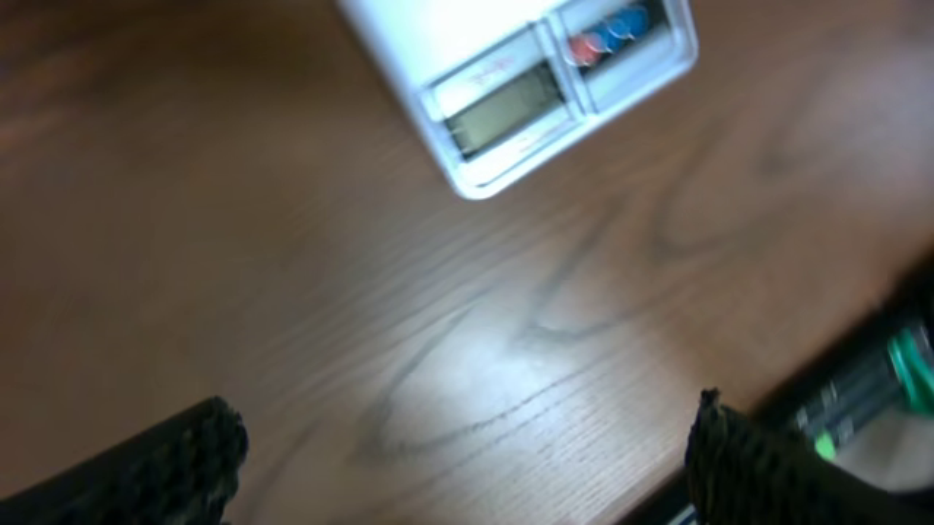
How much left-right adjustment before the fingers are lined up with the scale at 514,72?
Roughly 2.1 cm right.
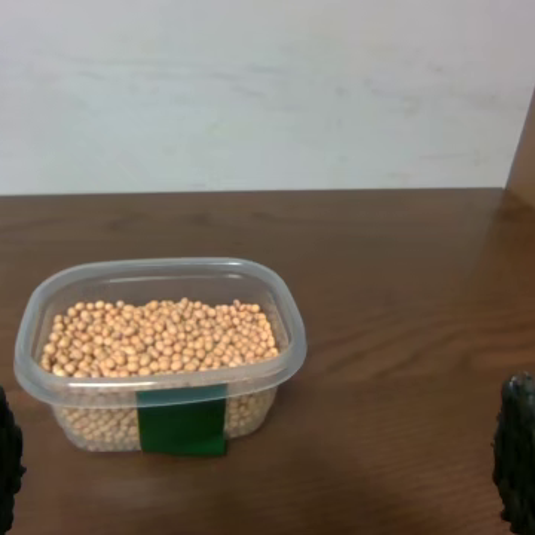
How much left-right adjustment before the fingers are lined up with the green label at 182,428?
Roughly 3.7 cm left.
